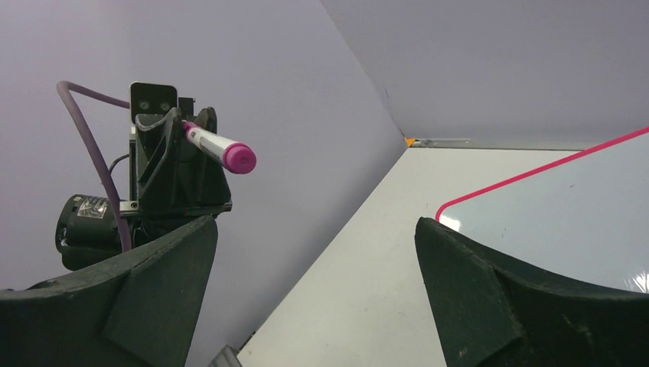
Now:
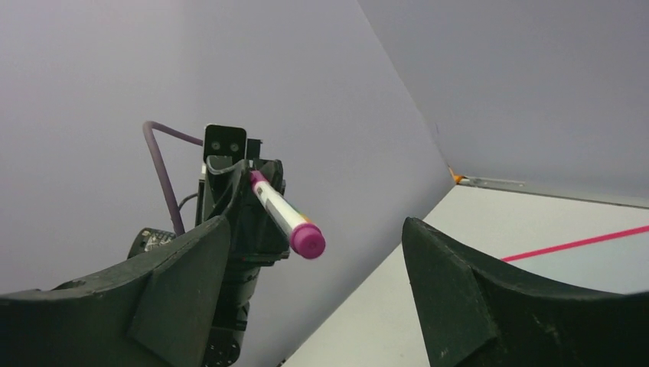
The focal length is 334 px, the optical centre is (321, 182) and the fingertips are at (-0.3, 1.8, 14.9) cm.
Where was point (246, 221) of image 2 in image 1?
[183, 175]
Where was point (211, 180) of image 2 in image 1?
[142, 138]
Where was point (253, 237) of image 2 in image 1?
[193, 191]
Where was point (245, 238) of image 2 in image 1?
[184, 193]
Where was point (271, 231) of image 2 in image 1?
[211, 182]
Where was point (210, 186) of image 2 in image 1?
[141, 145]
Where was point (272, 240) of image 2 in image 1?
[212, 191]
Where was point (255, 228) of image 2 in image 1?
[193, 182]
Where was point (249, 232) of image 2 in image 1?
[187, 186]
